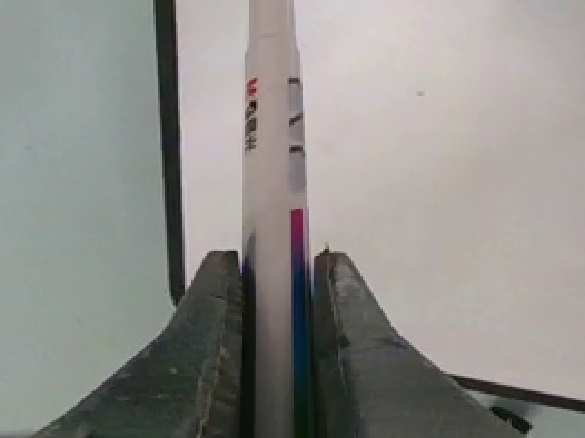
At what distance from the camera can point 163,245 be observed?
37.2 centimetres

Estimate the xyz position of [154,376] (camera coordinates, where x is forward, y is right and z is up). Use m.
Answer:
(0.096, -0.014, -0.016)

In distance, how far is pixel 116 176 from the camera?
37.6 cm

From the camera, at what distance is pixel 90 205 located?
37.6 centimetres

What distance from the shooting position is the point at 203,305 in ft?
0.385

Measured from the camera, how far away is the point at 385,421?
84 millimetres

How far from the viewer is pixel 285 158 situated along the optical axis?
14.9 centimetres

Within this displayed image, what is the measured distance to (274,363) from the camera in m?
0.116

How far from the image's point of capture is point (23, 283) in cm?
37.6

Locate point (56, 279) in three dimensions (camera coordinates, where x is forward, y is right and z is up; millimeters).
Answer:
(375, -92, -23)

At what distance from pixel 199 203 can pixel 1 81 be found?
14.0 centimetres

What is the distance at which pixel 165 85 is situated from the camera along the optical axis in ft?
0.889

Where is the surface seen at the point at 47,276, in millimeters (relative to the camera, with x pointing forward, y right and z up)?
(376, -96, -22)
